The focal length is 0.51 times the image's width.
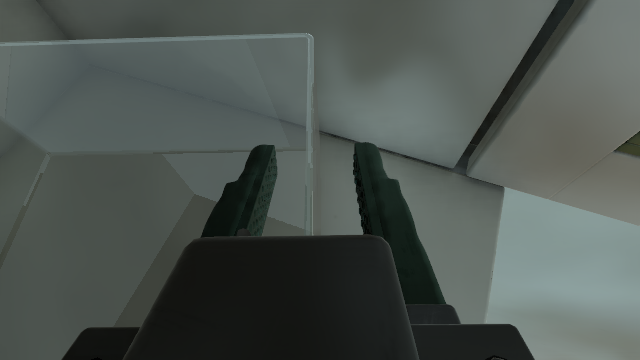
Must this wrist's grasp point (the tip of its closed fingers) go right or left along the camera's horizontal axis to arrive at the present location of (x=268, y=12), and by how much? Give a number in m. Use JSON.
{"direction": "left", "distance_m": 0.028}

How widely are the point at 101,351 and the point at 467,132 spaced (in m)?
0.221

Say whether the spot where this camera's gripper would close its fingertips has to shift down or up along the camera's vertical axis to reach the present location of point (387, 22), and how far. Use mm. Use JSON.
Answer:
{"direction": "up", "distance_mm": 72}

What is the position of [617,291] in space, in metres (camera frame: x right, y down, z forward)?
(0.390, 0.146, 0.440)

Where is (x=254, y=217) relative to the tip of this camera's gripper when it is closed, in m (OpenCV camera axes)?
(-0.020, 0.024, -0.051)

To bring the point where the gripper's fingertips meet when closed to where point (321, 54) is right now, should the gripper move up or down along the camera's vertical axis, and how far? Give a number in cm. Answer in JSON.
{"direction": "up", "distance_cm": 6.8}

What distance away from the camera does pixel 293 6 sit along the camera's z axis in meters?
0.189

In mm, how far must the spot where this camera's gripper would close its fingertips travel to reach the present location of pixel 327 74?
82

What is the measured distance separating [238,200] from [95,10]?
24.1 centimetres

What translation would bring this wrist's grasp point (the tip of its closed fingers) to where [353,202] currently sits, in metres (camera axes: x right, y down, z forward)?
(0.028, 0.027, 0.083)

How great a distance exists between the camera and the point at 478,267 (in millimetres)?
226

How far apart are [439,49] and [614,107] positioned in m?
0.088

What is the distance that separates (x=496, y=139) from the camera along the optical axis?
0.210 metres

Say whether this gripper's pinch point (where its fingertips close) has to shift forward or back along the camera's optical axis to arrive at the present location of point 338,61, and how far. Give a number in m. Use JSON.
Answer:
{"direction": "forward", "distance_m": 0.043}

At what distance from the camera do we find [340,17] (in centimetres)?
18.4

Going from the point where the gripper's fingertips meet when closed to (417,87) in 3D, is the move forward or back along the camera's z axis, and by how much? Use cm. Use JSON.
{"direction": "forward", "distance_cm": 3.7}

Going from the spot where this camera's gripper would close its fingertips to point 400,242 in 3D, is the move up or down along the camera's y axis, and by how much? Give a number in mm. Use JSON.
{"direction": "down", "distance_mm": 29}

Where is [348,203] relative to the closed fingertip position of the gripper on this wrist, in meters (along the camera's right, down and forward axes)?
(0.024, 0.028, 0.083)

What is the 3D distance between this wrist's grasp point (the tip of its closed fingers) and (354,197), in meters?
0.093

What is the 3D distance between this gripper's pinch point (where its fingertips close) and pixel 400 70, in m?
0.080
